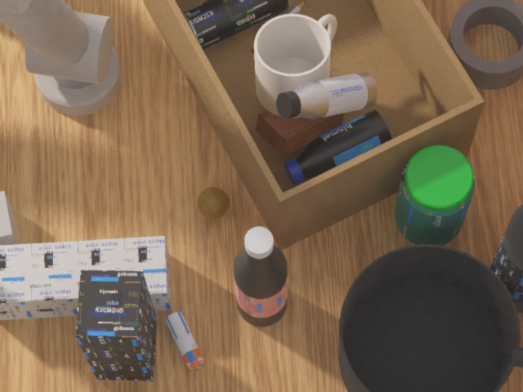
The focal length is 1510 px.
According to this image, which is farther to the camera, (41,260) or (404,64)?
(404,64)

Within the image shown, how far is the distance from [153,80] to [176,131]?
0.076 m

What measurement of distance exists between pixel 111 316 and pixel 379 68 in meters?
0.520

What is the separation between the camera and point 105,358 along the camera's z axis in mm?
1676

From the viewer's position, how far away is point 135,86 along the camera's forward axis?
1902mm

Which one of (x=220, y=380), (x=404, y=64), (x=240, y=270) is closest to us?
(x=240, y=270)

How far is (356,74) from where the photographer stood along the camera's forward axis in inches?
69.45

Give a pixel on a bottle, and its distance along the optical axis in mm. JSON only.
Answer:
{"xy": [261, 279], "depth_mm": 1642}

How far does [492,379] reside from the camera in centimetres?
176.0

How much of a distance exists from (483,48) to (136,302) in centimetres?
59.8

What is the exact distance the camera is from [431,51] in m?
1.772

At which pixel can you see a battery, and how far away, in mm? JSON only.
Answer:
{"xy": [185, 341], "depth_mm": 1764}

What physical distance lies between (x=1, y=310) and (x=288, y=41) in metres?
0.466

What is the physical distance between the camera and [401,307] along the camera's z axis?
1792 millimetres

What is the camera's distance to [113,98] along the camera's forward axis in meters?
1.897

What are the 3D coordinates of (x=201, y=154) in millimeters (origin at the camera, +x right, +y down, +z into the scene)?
(-74, -51, 1869)

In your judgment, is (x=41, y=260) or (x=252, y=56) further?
(x=252, y=56)

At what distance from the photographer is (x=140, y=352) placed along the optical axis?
5.396 feet

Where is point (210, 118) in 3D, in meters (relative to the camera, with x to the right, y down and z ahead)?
(-0.063, -0.095, 1.863)
